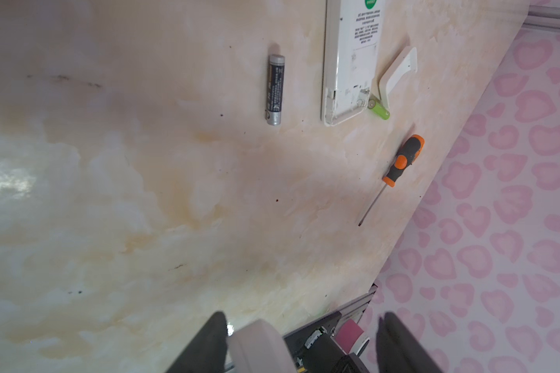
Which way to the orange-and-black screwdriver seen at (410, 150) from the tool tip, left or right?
right
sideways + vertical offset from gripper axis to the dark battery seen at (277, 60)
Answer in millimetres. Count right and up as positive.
[-13, +75]
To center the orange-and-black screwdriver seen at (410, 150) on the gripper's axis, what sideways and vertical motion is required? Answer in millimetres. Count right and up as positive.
[+159, -48]
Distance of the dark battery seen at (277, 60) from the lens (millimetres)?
164
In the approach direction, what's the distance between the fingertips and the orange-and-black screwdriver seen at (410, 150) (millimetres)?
288
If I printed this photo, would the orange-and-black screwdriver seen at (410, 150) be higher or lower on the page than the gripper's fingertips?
higher
